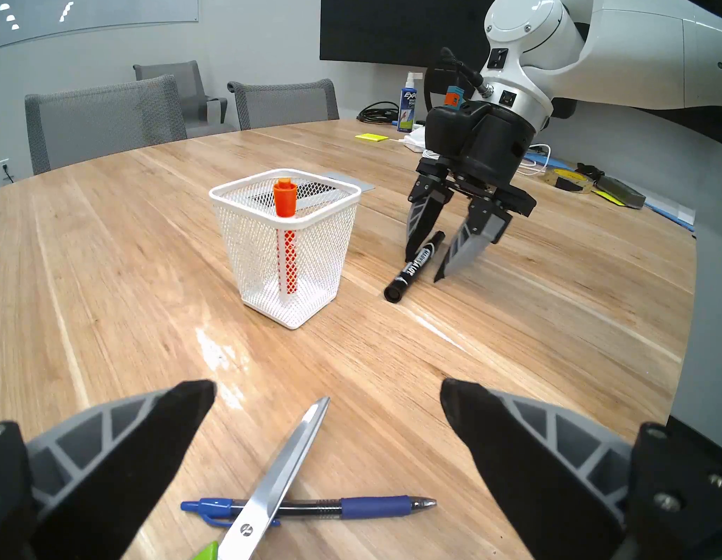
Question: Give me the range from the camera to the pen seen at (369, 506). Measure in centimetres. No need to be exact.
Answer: 17 centimetres

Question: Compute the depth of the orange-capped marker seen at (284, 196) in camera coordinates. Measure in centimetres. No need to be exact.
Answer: 26 centimetres

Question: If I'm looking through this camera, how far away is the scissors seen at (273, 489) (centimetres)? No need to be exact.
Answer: 17 centimetres

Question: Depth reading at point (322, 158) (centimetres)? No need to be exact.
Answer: 78 centimetres

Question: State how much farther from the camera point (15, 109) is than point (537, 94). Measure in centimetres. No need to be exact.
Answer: 120 centimetres

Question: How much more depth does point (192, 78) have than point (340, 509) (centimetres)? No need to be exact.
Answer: 197 centimetres

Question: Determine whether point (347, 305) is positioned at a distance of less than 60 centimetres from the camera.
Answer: yes

